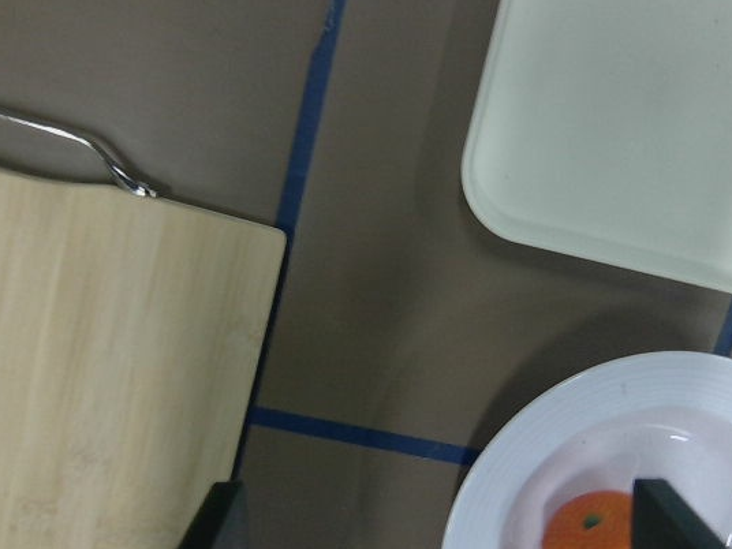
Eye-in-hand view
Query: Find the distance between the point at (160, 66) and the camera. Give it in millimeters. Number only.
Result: 283
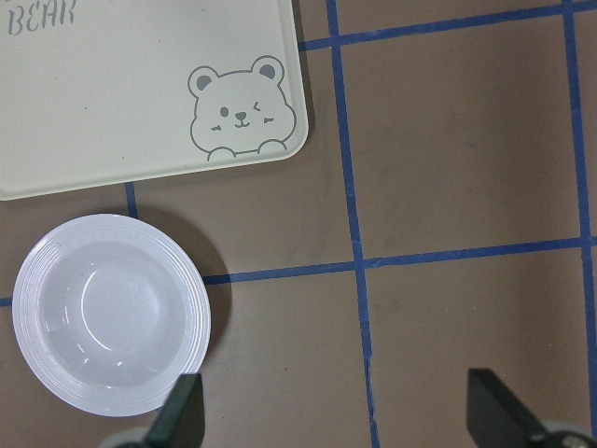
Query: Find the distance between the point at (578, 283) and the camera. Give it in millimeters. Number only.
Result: 460
